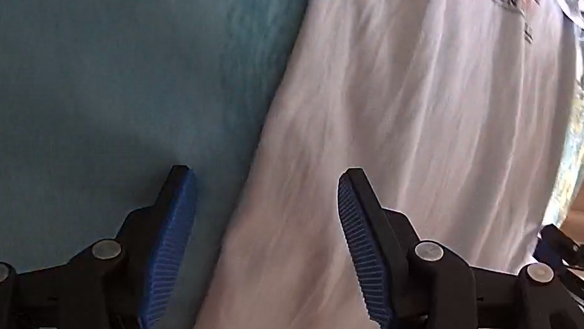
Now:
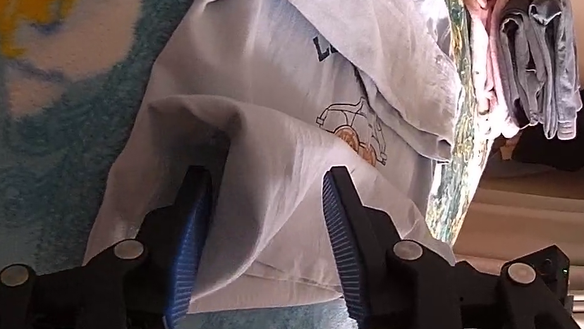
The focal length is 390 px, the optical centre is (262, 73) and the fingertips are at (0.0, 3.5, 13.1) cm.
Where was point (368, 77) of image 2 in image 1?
out of view
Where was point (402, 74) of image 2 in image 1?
out of view
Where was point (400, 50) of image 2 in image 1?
out of view
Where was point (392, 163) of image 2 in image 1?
[544, 10]
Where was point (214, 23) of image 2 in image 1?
out of view
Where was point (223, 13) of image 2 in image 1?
out of view
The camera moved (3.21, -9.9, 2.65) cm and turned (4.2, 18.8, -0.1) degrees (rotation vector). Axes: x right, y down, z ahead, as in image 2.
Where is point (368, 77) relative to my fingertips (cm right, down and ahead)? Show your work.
Same point in image 1: out of view, so can't triangulate
Depth by eye ≈ 23.9 cm
Right of the camera = (x − centre x) × depth / focal length = (368 − 262) × 23.9 / 390 = 6.5 cm
Down from the camera = (y − centre y) × depth / focal length = (77 − 73) × 23.9 / 390 = 0.2 cm
From the fingertips = (right, down, depth) − fingertips = (6.5, 0.2, 23.9) − (0.0, 3.5, 13.1) = (6.5, -3.3, 10.8) cm
Would closing now pinch that exact spot? no
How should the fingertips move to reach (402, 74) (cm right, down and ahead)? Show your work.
Same point in image 1: out of view, so can't triangulate
Depth by eye ≈ 29.2 cm
Right of the camera ≈ 11.0 cm
Down from the camera ≈ 0.1 cm
From the fingertips = (right, down, depth) − fingertips = (11.0, 0.1, 29.2) − (0.0, 3.5, 13.1) = (11.0, -3.4, 16.1) cm
Would closing now pinch that exact spot? no
